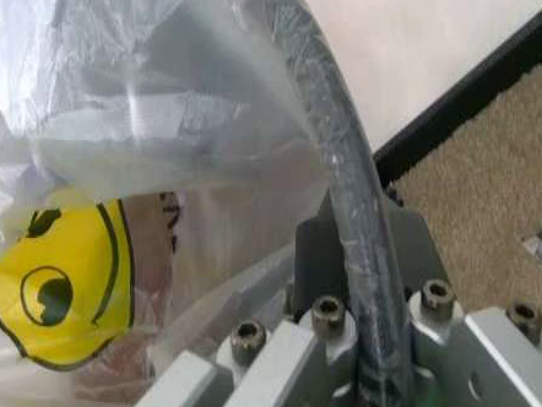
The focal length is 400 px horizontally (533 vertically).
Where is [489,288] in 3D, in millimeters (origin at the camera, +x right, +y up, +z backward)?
(227, -66, -391)

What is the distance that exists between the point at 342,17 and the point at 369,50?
0.145 ft

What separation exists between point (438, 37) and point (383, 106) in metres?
0.081

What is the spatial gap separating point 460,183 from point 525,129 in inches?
3.20

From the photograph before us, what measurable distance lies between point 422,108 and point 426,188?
0.074 meters

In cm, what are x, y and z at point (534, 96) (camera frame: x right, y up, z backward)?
(29.6, 9.1, -41.9)

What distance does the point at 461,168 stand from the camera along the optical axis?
45.2cm

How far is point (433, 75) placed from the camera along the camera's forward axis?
0.433 m

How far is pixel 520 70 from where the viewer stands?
42.9 centimetres

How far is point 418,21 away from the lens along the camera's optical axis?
0.393m

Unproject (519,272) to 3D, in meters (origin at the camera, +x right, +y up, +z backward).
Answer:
(0.250, -0.052, -0.376)

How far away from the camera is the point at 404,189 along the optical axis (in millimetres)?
498

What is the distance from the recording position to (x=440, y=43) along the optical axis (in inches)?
16.15

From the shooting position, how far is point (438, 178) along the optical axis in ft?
1.543

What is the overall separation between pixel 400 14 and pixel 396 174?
16.7 cm

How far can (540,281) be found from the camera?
36.1cm

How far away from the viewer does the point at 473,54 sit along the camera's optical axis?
0.423 metres

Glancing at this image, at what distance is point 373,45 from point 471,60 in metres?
0.121
